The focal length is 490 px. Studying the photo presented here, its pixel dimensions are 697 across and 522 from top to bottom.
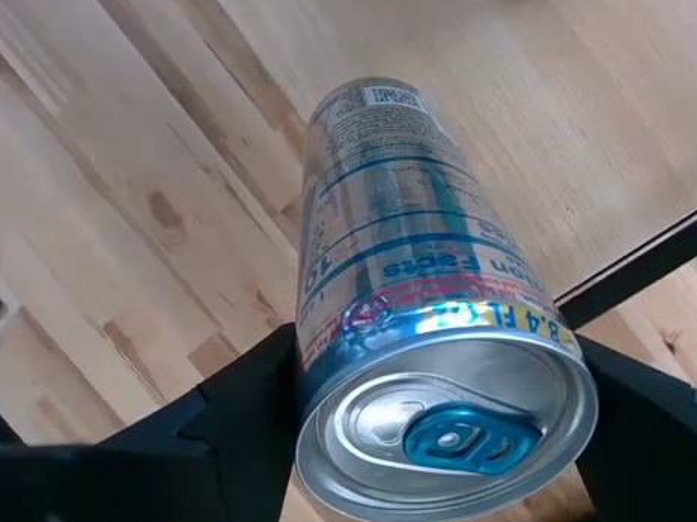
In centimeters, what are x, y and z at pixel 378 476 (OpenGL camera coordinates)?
(0.5, -3.7, -8.4)

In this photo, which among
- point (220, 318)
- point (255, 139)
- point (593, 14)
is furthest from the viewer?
point (220, 318)

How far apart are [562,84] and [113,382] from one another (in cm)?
41.4

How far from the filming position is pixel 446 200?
0.093 meters

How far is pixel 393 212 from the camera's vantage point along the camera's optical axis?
8.9 centimetres

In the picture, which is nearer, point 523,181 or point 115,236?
point 523,181

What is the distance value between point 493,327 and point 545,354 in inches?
0.47

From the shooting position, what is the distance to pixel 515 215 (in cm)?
19.6

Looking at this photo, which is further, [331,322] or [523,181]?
[523,181]

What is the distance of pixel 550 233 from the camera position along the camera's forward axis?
0.194 meters

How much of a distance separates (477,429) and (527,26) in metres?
0.166

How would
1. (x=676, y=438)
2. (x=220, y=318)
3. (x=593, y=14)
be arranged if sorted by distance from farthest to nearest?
(x=220, y=318), (x=593, y=14), (x=676, y=438)

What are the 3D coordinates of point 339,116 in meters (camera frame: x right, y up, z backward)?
(-0.002, 0.042, -0.144)

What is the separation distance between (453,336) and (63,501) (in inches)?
1.80

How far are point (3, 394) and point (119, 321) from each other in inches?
5.52

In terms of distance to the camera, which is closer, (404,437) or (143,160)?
(404,437)

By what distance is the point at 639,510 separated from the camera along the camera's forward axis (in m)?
0.071

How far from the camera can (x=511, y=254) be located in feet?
0.277

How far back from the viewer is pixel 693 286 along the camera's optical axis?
0.322 meters

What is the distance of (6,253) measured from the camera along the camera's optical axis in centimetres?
43.1

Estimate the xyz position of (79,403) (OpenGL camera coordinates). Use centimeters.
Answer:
(-23.2, -12.4, -44.4)

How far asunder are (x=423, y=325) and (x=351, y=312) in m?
0.012

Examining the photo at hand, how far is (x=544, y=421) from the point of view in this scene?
0.080 m
